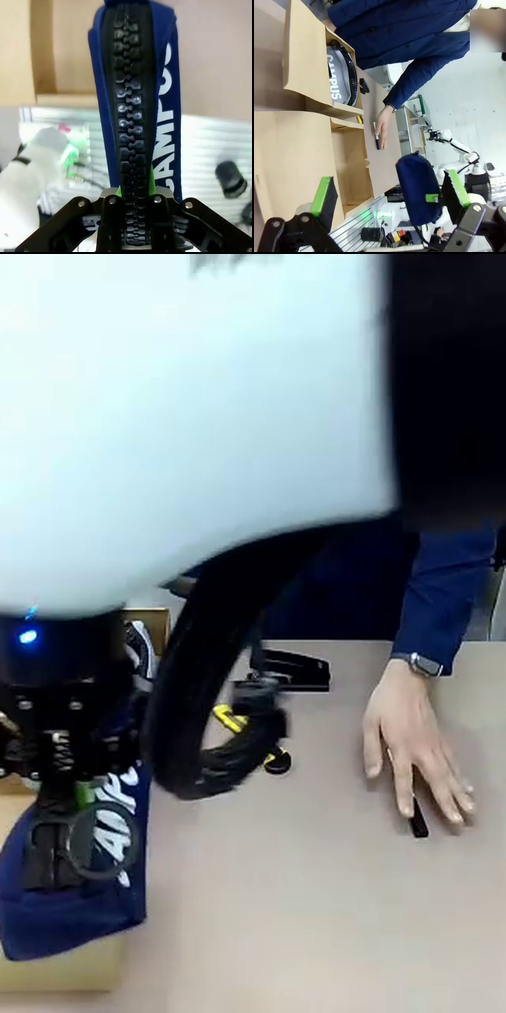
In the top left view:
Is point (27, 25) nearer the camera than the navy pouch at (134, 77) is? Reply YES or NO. NO
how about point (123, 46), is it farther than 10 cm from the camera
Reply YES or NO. NO
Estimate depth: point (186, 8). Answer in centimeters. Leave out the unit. 30.2
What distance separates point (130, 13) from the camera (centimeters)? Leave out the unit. 7.2
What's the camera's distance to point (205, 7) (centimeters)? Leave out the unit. 29.6
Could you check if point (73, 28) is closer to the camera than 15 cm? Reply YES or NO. NO
